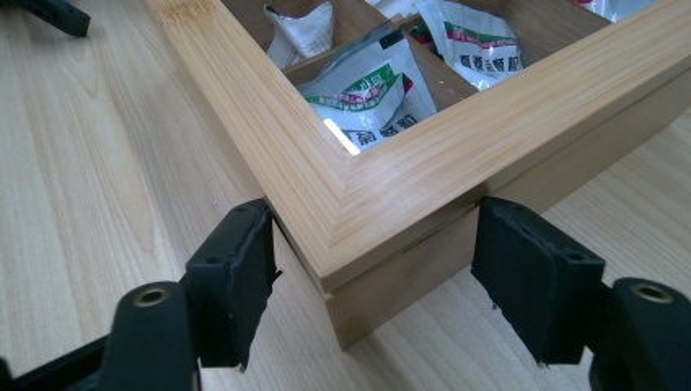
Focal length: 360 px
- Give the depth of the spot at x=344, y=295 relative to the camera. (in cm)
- 8.7 centimeters.
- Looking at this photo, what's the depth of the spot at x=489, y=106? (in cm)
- 9.2 centimeters.
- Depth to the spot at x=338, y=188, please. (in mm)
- 80 millimeters.
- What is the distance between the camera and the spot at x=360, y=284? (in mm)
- 89 millimeters.
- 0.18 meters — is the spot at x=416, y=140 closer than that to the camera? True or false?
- True.
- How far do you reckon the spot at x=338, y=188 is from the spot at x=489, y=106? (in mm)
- 46 millimeters.
